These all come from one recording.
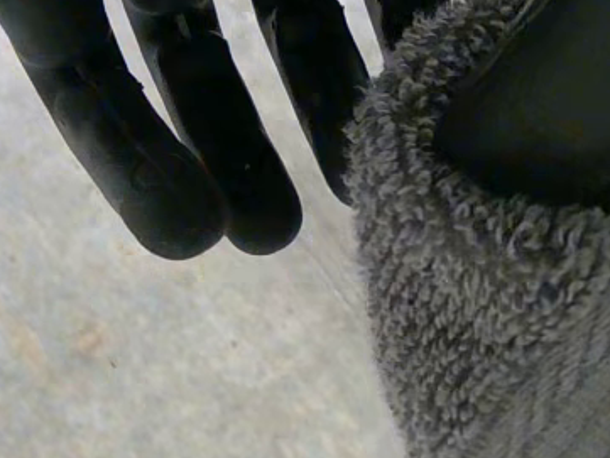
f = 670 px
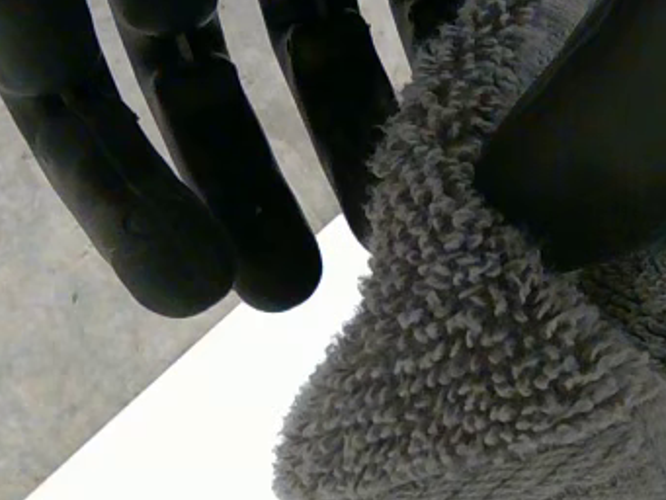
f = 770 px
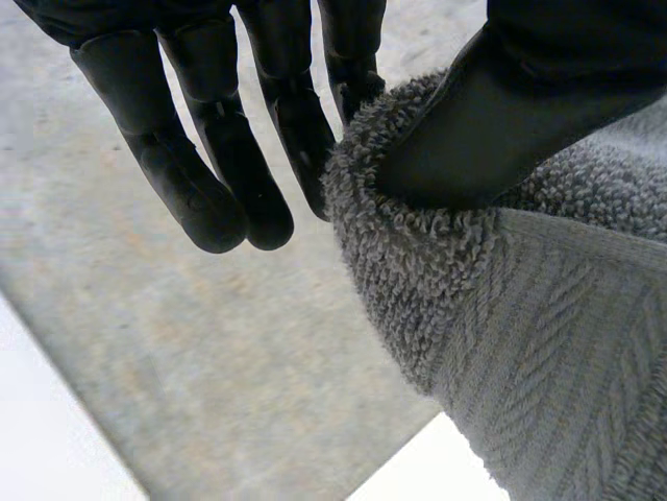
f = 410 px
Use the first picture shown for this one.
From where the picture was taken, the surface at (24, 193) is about 72 cm away.
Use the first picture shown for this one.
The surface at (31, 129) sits 73 cm from the camera.
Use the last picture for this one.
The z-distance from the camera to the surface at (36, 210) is 71 cm.
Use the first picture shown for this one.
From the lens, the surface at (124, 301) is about 71 cm away.
